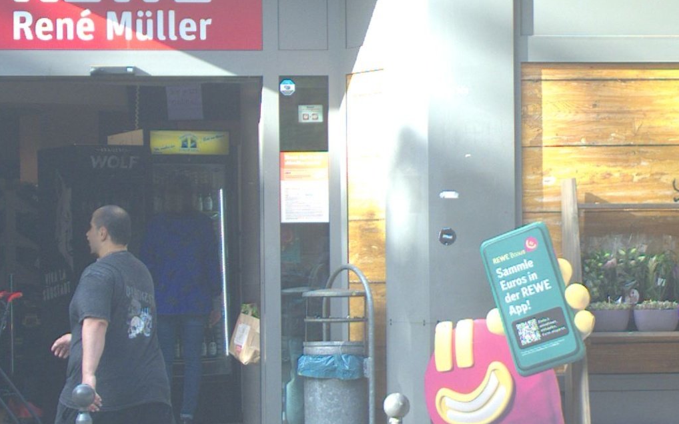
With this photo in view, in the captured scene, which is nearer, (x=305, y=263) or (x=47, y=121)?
(x=305, y=263)

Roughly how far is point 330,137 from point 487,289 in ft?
5.35

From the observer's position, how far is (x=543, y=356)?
1232cm

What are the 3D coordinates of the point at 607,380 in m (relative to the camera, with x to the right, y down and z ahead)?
(1.47, 0.92, 12.60)

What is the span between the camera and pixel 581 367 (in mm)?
12291

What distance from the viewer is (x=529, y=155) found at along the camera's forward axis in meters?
12.8

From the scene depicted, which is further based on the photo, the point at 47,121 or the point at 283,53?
the point at 47,121

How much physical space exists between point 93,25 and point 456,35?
7.50ft

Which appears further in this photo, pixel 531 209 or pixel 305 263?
pixel 305 263

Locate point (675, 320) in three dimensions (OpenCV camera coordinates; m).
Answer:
(1.81, 0.58, 12.37)

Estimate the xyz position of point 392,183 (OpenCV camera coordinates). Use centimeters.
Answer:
(31, -17, 1348)

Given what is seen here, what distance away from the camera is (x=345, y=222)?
45.2 ft

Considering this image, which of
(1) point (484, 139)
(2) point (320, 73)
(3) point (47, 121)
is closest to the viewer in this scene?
(1) point (484, 139)

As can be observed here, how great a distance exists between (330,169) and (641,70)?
2.04 meters

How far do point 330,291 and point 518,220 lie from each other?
160 centimetres

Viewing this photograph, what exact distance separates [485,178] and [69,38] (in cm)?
273

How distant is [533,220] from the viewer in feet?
41.7

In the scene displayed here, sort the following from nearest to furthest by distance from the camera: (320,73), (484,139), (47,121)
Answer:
(484,139), (320,73), (47,121)

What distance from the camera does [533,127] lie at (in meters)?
12.7

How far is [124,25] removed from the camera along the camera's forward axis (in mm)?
13593

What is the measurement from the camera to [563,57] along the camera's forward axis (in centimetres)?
1281

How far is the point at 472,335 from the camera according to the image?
1254cm

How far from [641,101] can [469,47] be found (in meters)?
1.04
